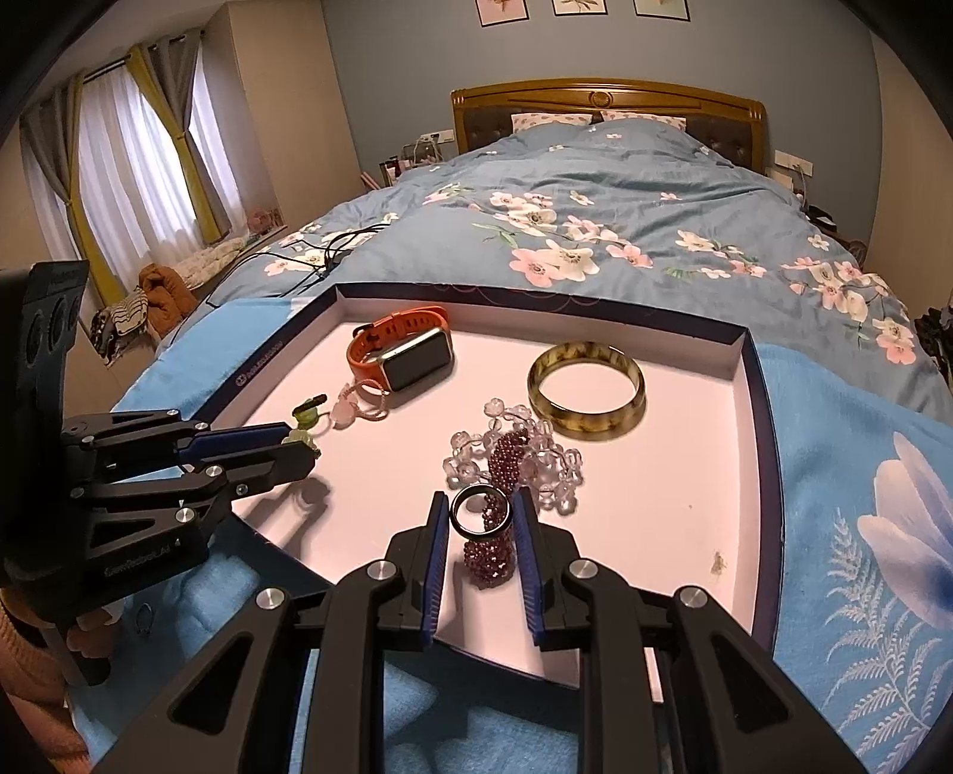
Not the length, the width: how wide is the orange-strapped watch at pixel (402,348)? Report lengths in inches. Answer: 2.4in.
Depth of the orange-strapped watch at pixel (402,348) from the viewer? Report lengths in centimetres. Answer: 19.5cm.
